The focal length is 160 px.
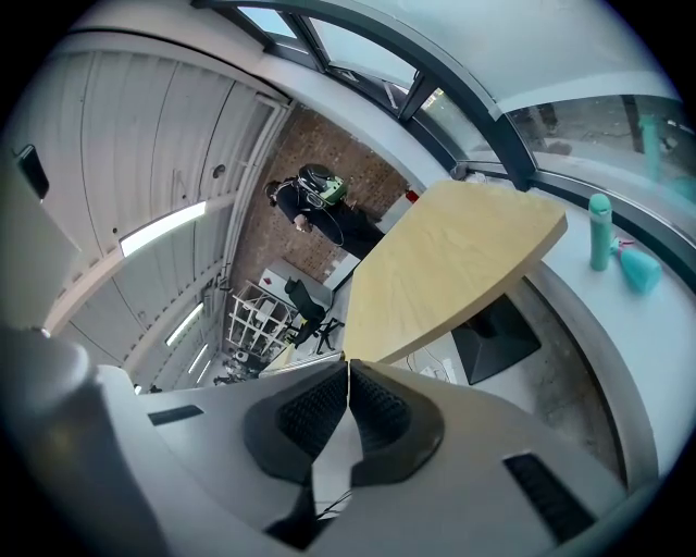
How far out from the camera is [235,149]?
1646mm

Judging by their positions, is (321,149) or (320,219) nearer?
(320,219)

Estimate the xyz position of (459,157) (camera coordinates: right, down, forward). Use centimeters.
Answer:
(84.6, -92.6, 94.7)

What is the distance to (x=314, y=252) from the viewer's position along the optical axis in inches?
120.52

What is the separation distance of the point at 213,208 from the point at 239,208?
1.548ft

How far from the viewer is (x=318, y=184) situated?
1270 mm

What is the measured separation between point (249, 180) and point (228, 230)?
1.106 metres

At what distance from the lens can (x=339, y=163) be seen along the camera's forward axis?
2.124 meters

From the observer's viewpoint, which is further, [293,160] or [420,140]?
[293,160]

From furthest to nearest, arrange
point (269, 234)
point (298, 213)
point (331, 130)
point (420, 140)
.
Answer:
point (269, 234), point (331, 130), point (298, 213), point (420, 140)

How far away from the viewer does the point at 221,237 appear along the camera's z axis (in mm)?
2849

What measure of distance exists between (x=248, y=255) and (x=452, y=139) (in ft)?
12.345

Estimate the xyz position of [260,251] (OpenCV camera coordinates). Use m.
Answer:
(-1.819, -0.544, 3.134)

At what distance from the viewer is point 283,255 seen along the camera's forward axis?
3140 millimetres

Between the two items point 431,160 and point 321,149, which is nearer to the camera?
point 431,160

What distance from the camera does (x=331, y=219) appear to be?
4.836ft

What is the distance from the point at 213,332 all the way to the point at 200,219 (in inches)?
145.52

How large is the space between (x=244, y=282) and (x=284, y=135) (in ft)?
10.783

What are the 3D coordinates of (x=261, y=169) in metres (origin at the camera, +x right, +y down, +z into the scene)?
(-1.404, -1.759, 2.185)

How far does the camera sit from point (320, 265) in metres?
3.225

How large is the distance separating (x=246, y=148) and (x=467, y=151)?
2.724m

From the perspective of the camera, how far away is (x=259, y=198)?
2.493 meters

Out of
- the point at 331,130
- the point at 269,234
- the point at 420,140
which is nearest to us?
the point at 420,140
